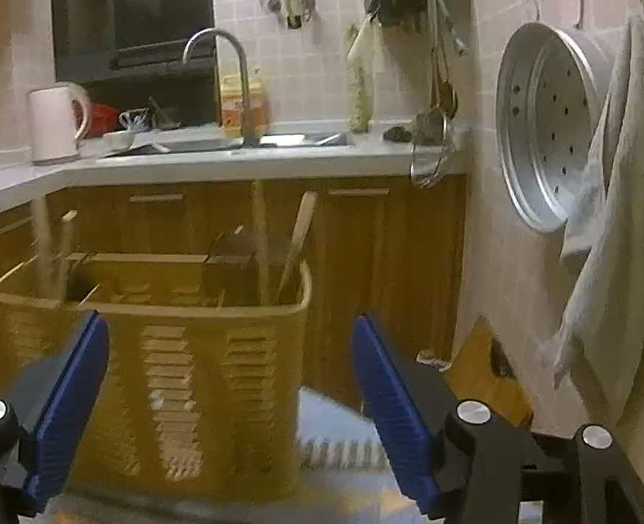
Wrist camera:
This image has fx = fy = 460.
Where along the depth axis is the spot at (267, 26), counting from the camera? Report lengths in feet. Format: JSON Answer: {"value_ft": 4.8}
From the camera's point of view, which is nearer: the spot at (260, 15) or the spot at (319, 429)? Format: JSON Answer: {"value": "spot at (319, 429)"}
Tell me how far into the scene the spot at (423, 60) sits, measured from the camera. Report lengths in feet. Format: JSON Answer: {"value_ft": 4.3}
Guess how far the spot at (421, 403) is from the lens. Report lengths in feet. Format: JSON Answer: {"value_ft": 0.3}
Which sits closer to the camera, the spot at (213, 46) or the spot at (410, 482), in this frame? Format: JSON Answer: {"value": "spot at (410, 482)"}
